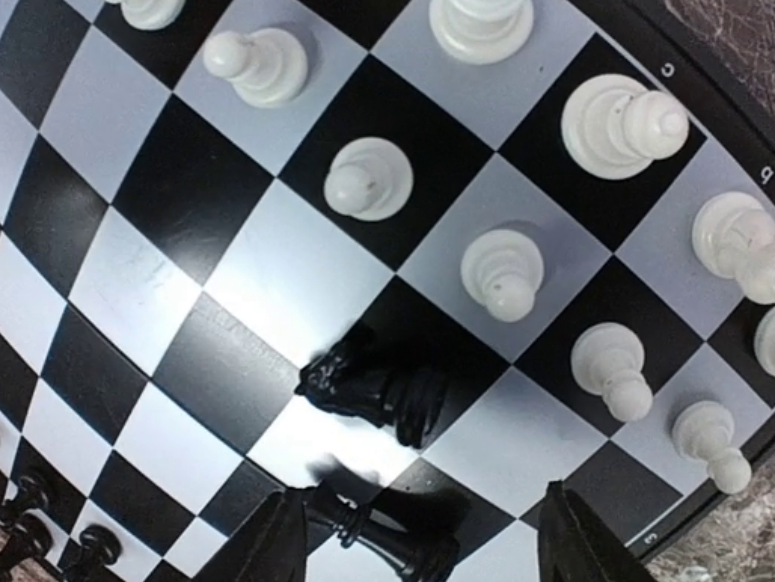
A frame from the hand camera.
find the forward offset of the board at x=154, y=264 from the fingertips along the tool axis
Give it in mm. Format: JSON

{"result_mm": 36}

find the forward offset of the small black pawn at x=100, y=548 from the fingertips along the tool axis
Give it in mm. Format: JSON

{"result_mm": 13}

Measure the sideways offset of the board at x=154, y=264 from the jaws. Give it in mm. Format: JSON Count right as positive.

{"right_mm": -63}

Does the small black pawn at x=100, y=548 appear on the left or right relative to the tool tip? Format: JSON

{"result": "left"}

